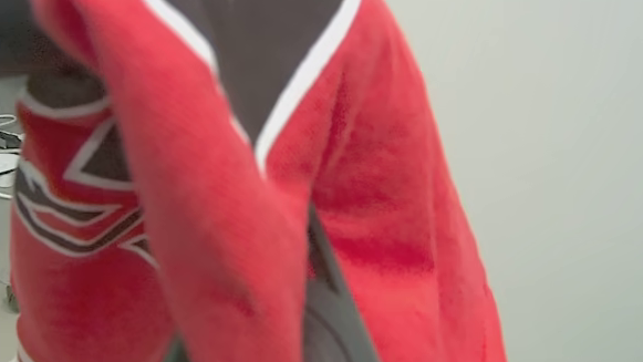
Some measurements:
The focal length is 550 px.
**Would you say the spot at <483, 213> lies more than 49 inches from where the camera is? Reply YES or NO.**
NO

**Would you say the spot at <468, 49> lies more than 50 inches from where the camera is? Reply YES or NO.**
NO

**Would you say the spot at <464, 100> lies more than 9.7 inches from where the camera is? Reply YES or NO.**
YES

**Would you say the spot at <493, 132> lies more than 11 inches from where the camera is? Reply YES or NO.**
YES

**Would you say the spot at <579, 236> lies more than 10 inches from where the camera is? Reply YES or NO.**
YES

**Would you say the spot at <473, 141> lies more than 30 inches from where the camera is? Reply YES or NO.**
NO

